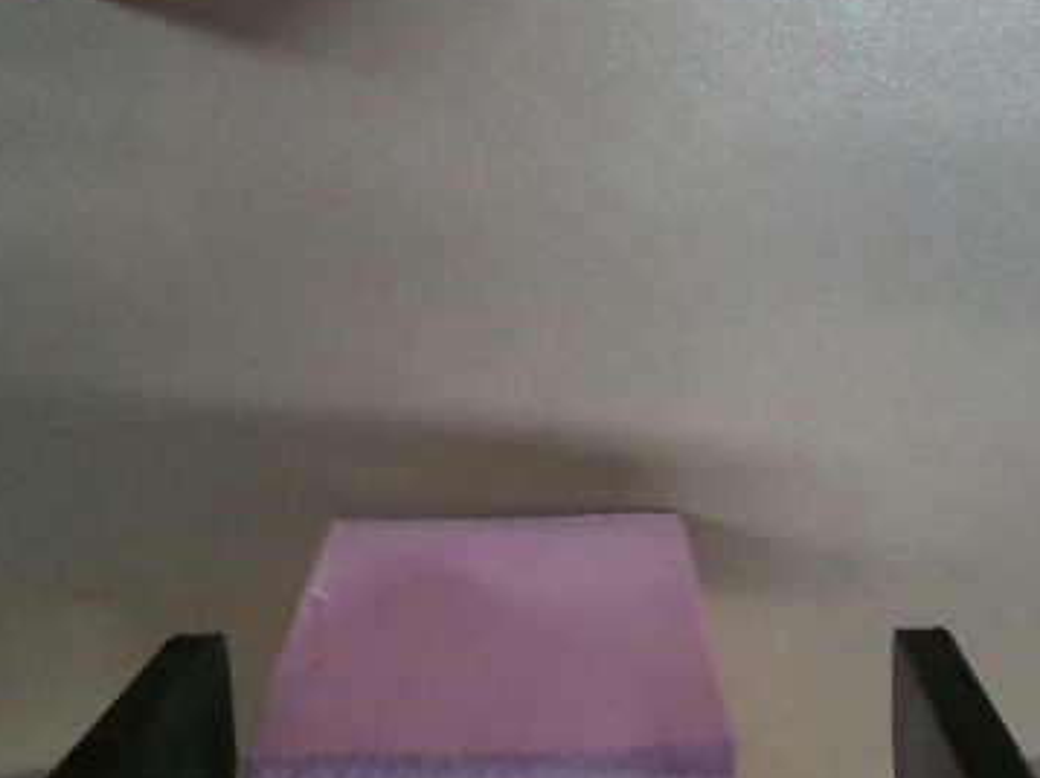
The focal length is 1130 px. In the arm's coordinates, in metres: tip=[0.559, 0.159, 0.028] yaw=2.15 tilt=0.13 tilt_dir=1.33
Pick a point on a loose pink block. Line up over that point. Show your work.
Loose pink block: at (501, 703)
Spot straight below the gripper: (563, 648)
Gap right in the picture ≈ -0.008 m
Gap up in the picture ≈ 0.005 m (as if seen from straight overhead; perspective puts the point's pixel below the landing spot)
Picture right, in the arm's axes = (cos(yaw), sin(yaw)) = (cos(2.15), sin(2.15)) = (-0.547, 0.837)
Picture up, in the arm's axes = (-sin(yaw), cos(yaw)) = (-0.837, -0.547)
Move = gap right * picture right + gap up * picture up = -0.008 * (-0.547, 0.837) + 0.005 * (-0.837, -0.547) = (0.000, -0.009) m
New position = tip + move = (0.559, 0.159) + (0.000, -0.009) = (0.559, 0.150) m
Distance to move = sqrt(0.000^2 + (-0.009)^2) = 0.009 m
Lined up before moving (within 0.02 m)? 0.009 < 0.02, so yes
